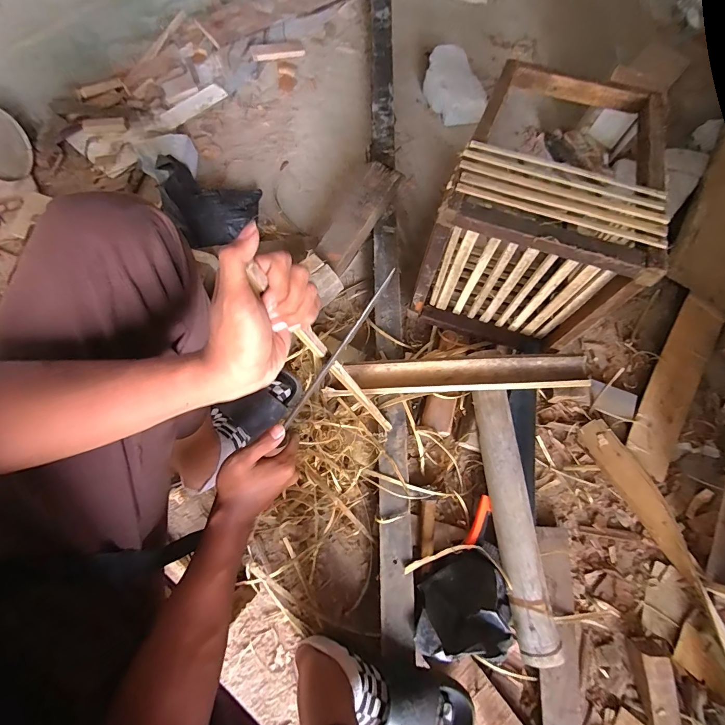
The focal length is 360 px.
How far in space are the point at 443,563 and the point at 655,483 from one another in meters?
0.448

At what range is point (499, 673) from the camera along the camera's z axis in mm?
614

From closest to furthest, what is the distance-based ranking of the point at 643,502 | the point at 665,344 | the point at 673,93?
1. the point at 643,502
2. the point at 665,344
3. the point at 673,93

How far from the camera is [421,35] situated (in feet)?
3.497

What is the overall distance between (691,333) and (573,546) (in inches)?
20.69

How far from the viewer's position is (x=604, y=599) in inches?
26.02

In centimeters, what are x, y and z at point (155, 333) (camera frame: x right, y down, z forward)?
(-19.7, -2.8, 34.5)

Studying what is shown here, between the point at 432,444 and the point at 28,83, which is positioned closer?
the point at 432,444

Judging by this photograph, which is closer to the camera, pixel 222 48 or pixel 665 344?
pixel 665 344

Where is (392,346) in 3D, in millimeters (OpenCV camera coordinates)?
(61, -32, 728)

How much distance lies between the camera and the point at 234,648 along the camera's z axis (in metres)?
0.632

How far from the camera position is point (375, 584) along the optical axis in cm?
65.7

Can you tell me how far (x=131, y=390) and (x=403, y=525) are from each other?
0.514m

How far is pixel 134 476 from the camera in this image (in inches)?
14.74

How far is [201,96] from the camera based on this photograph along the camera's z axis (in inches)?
37.46

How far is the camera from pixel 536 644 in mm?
574

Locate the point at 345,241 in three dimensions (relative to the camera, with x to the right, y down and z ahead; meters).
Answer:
(-0.036, -0.252, 0.754)

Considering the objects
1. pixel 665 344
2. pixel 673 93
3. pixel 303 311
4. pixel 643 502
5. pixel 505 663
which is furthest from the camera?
pixel 673 93

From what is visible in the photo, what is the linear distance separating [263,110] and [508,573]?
1.204 m

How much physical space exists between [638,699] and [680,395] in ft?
1.819

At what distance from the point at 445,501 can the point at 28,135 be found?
1.304 metres

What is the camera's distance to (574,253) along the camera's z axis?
1.558ft

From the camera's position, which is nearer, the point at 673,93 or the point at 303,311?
the point at 303,311
